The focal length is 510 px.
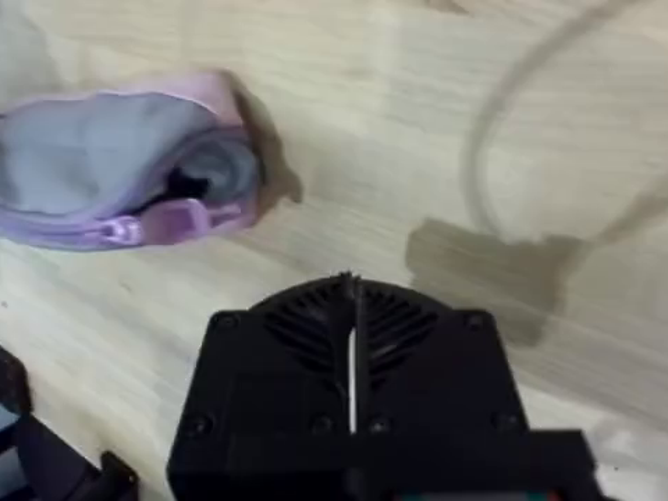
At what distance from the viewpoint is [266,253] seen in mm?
292

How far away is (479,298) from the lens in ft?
0.744

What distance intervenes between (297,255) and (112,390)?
0.882 feet

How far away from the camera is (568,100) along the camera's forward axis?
0.594 feet

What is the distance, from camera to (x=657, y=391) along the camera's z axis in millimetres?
198

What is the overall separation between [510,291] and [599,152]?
6.7 cm

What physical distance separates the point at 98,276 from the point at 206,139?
8.48 inches

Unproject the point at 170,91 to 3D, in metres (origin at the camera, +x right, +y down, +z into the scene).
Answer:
(-0.081, -0.080, 0.255)

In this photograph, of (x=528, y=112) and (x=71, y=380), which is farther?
(x=71, y=380)

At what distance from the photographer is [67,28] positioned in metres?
0.323

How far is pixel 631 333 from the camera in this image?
0.196 meters

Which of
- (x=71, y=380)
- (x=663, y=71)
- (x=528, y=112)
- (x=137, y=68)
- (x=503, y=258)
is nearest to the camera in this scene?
(x=663, y=71)

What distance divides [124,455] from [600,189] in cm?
46.0

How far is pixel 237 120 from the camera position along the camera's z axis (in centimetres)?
25.7

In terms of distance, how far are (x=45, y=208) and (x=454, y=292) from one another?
19.3cm

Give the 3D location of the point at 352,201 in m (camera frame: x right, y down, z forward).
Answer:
(0.009, -0.024, 0.247)

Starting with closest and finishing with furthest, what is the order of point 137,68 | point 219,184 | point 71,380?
point 219,184, point 137,68, point 71,380

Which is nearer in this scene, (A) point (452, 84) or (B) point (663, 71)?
(B) point (663, 71)

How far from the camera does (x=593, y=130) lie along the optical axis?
0.591 feet

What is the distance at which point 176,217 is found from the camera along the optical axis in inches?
9.54

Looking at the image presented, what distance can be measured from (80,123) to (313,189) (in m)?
0.122

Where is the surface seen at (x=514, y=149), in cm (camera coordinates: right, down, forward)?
(7.1, -4.0, 19.7)
